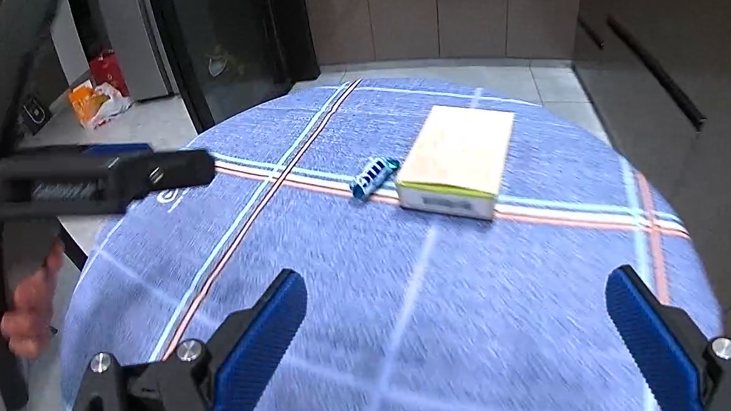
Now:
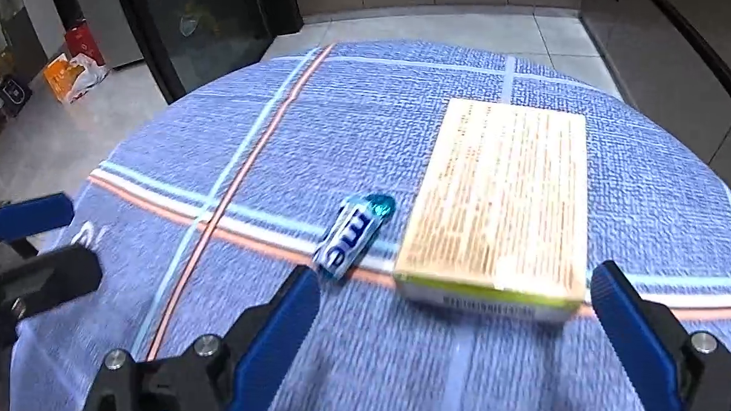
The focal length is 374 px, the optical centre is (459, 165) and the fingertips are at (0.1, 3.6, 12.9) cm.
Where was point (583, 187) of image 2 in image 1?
[504, 145]
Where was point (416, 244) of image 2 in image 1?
[410, 165]
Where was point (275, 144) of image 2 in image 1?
[323, 136]
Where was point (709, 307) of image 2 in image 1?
[594, 221]
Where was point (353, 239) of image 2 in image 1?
[374, 174]
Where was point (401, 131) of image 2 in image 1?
[405, 129]
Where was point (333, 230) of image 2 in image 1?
[363, 170]
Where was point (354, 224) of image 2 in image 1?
[375, 167]
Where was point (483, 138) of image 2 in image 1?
[450, 123]
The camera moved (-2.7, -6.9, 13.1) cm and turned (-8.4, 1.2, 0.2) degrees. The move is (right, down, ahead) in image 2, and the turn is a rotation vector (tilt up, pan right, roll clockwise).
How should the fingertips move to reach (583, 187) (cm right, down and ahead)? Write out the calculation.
Same point in image 1: (504, 145)
Lens distortion: small
Without the rotation = (504, 145) rotated by (8.4, -1.2, -0.2) degrees = (497, 89)
Disparity in y = 89 − 187 = -98 px
Pixels from centre = 89 − 165 = -76 px
Depth = (focal length × move down − pixels from centre × move ahead) / disparity = (374 × (-6.9) − (-76) × 13.1) / (-98) = (-2580.6 − (-995.6)) / (-98) = -1585 / (-98) = 16.2 cm
Right of the camera ≈ 5.6 cm
Down from the camera ≈ 1.0 cm
Offset = (right, down, depth) − fingertips = (5.6, 1.0, 16.2) − (0.1, 3.6, 12.9) = (5.5, -2.6, 3.3) cm
If I closed now, would that point be between the fingertips? no
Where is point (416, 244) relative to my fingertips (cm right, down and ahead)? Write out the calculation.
Same point in image 1: (410, 165)
Lens distortion: small
Without the rotation = (410, 165) rotated by (8.4, -1.2, -0.2) degrees = (401, 110)
Disparity in y = 110 − 244 = -134 px
Pixels from centre = 110 − 165 = -55 px
Depth = (focal length × move down − pixels from centre × move ahead) / disparity = (374 × (-6.9) − (-55) × 13.1) / (-134) = (-2580.6 − (-720.5)) / (-134) = -1860.1 / (-134) = 13.9 cm
Right of the camera = (x − centre x) × depth / focal length = (416 − 459) × 13.9 / 374 = -1.6 cm
Down from the camera = (y − centre y) × depth / focal length = (244 − 165) × 13.9 / 374 = 2.9 cm
Offset = (right, down, depth) − fingertips = (-1.6, 2.9, 13.9) − (0.1, 3.6, 12.9) = (-1.7, -0.7, 1.0) cm
If I closed now, would that point be between the fingertips? maybe
